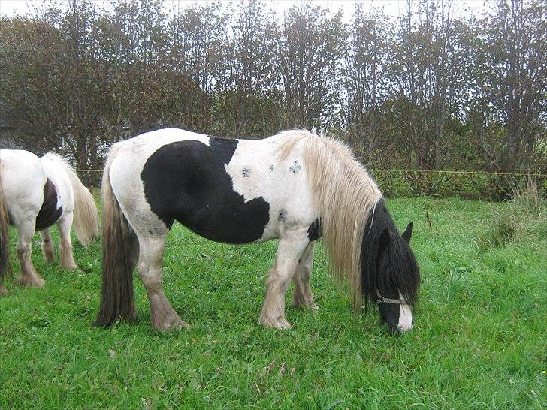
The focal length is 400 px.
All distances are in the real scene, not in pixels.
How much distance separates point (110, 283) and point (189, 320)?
2.67ft

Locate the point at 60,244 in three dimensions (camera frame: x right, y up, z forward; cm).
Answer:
(-297, -55, 559)

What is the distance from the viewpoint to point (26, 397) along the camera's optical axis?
8.03ft

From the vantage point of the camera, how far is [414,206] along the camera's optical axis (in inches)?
388

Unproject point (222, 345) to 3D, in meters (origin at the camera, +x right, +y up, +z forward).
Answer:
(-0.41, -1.11, 3.16)

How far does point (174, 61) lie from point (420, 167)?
29.7 ft

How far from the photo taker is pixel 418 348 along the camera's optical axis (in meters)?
3.14

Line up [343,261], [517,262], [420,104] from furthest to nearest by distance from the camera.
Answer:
[420,104] → [517,262] → [343,261]

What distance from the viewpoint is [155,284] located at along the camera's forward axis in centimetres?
353

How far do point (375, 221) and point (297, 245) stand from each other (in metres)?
0.71

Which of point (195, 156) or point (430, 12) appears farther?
point (430, 12)

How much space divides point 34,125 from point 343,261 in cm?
1407

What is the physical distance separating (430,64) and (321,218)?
36.6ft

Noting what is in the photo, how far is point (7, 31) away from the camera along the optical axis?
13617 mm

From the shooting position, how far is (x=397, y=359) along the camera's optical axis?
116 inches

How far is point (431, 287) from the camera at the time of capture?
4508 millimetres

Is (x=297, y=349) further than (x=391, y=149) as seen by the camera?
No

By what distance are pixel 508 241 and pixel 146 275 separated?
5203 millimetres

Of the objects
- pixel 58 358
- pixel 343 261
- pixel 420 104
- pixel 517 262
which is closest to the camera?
pixel 58 358

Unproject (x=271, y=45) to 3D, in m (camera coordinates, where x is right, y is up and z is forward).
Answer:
(-0.06, 5.29, 13.28)

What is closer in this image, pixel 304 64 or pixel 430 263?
pixel 430 263

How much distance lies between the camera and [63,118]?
13.9 m

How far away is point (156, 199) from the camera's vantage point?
11.0 feet
